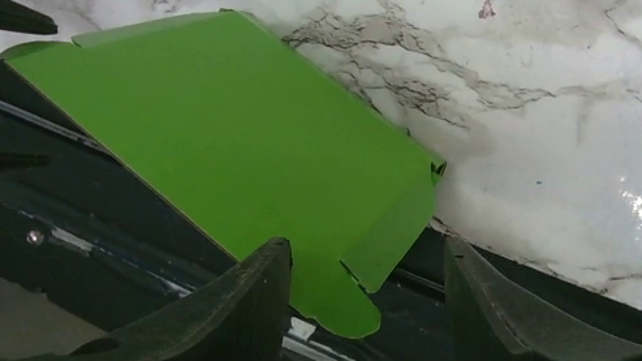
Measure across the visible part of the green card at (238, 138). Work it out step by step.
Real size ≈ 14.1 cm
Opposite edges: (95, 33), (400, 258)
Apparent size = √((400 − 95)² + (258 − 33)²) = 379 px
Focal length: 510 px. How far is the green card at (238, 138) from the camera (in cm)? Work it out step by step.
Depth = focal length × real size ÷ apparent size = 510 × 14.1 ÷ 379 = 19.0 cm
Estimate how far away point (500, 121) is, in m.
0.239
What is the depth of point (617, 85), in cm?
21.9
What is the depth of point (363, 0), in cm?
24.5
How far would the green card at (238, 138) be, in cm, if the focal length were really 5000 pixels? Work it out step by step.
Depth = focal length × real size ÷ apparent size = 5000 × 14.1 ÷ 379 = 186.0 cm
